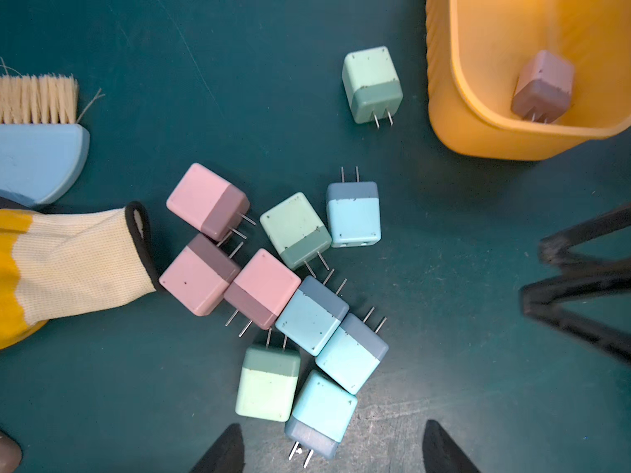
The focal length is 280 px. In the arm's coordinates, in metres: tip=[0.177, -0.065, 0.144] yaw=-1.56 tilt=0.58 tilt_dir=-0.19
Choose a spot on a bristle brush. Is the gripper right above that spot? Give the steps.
Bristle brush: at (5, 129)
Going straight down, the gripper lands at: (314, 351)
Error right in the picture ≈ -0.233 m
Error up in the picture ≈ 0.159 m
Picture right, in the arm's axes = (cos(yaw), sin(yaw)) = (cos(-1.56), sin(-1.56)) = (0.011, -1.000)
Picture up, in the arm's axes = (-sin(yaw), cos(yaw)) = (1.000, 0.011)
Move = error right * picture right + error up * picture up = -0.233 * (0.011, -1.000) + 0.159 * (1.000, 0.011) = (0.156, 0.235) m
Target = tip + move = (0.177, -0.065) + (0.156, 0.235) = (0.333, 0.170) m
Distance to move = sqrt(0.156^2 + 0.235^2) = 0.282 m
Lined up (within 0.02 m)? 0.282 >= 0.02, so no
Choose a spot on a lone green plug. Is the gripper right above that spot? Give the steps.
Lone green plug: at (370, 84)
Going straight down, the gripper lands at: (314, 351)
Error right in the picture ≈ 0.046 m
Error up in the picture ≈ 0.201 m
Picture right, in the arm's axes = (cos(yaw), sin(yaw)) = (cos(-1.56), sin(-1.56)) = (0.011, -1.000)
Picture up, in the arm's axes = (-sin(yaw), cos(yaw)) = (1.000, 0.011)
Move = error right * picture right + error up * picture up = 0.046 * (0.011, -1.000) + 0.201 * (1.000, 0.011) = (0.202, -0.044) m
Target = tip + move = (0.177, -0.065) + (0.202, -0.044) = (0.379, -0.109) m
Distance to move = sqrt(0.202^2 + (-0.044)^2) = 0.207 m
Lined up (within 0.02 m)? 0.207 >= 0.02, so no
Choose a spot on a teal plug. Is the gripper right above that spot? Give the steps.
Teal plug: at (321, 411)
Going straight down, the gripper lands at: (314, 351)
Error right in the picture ≈ 0.006 m
Error up in the picture ≈ -0.041 m
Picture right, in the arm's axes = (cos(yaw), sin(yaw)) = (cos(-1.56), sin(-1.56)) = (0.011, -1.000)
Picture up, in the arm's axes = (-sin(yaw), cos(yaw)) = (1.000, 0.011)
Move = error right * picture right + error up * picture up = 0.006 * (0.011, -1.000) + (-0.041) * (1.000, 0.011) = (-0.041, -0.006) m
Target = tip + move = (0.177, -0.065) + (-0.041, -0.006) = (0.136, -0.071) m
Distance to move = sqrt((-0.041)^2 + (-0.006)^2) = 0.041 m
Lined up (within 0.02 m)? 0.041 >= 0.02, so no
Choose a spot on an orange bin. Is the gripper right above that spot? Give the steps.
Orange bin: at (456, 129)
Going straight down, the gripper lands at: (314, 351)
Error right in the picture ≈ 0.115 m
Error up in the picture ≈ 0.163 m
Picture right, in the arm's axes = (cos(yaw), sin(yaw)) = (cos(-1.56), sin(-1.56)) = (0.011, -1.000)
Picture up, in the arm's axes = (-sin(yaw), cos(yaw)) = (1.000, 0.011)
Move = error right * picture right + error up * picture up = 0.115 * (0.011, -1.000) + 0.163 * (1.000, 0.011) = (0.164, -0.113) m
Target = tip + move = (0.177, -0.065) + (0.164, -0.113) = (0.341, -0.178) m
Distance to move = sqrt(0.164^2 + (-0.113)^2) = 0.199 m
Lined up (within 0.02 m)? 0.199 >= 0.02, so no
